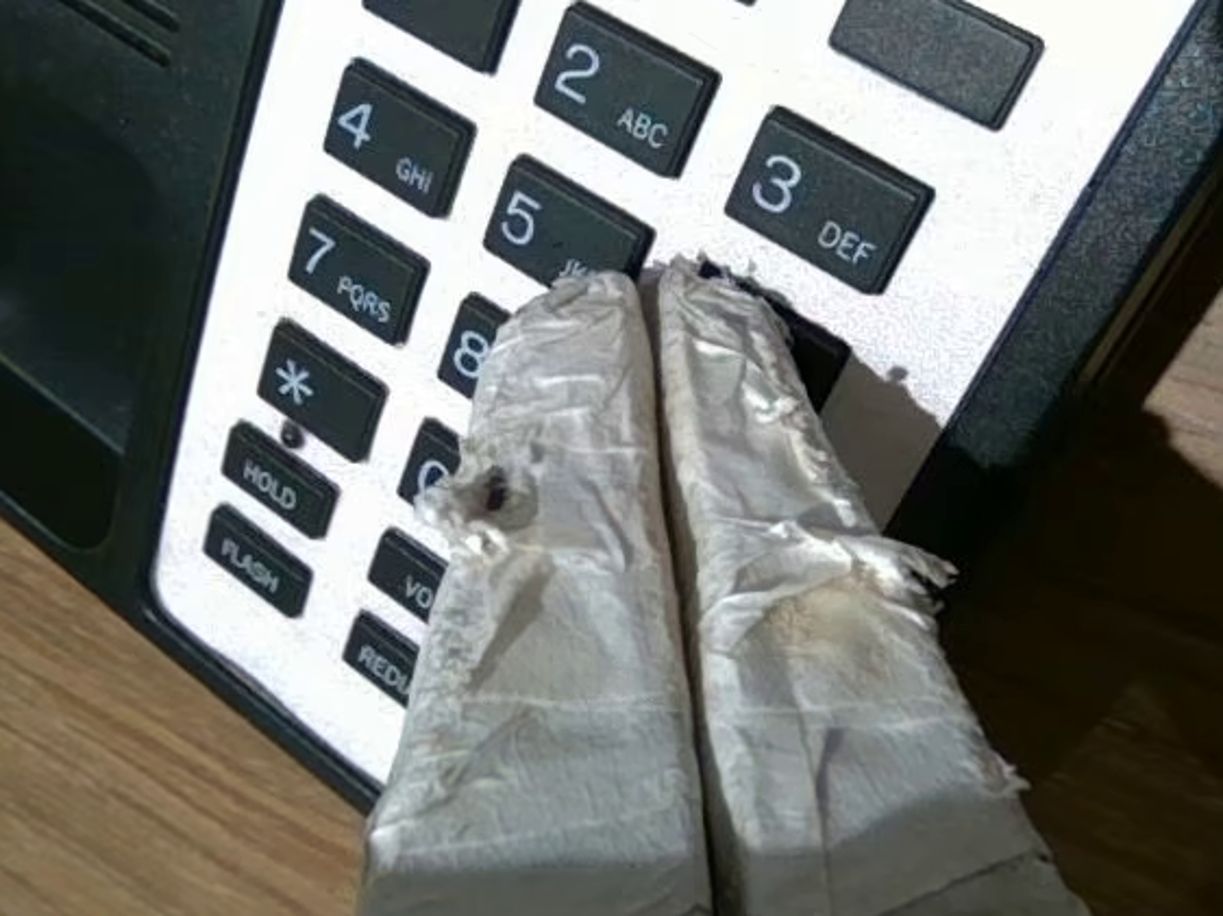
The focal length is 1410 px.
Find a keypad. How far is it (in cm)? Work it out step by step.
Position in the image: (629, 90)
Edges: (550, 54), (698, 128)
Size in pixels = √((698 − 550)² + (128 − 54)²) = 165 px
Real size ≈ 1.5 cm
Distance from the camera = focal length × real size / size in pixels = 1410 × 1.5 / 165 = 12.8 cm
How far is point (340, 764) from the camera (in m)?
0.171
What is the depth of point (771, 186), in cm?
11.7
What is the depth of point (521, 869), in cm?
7.2
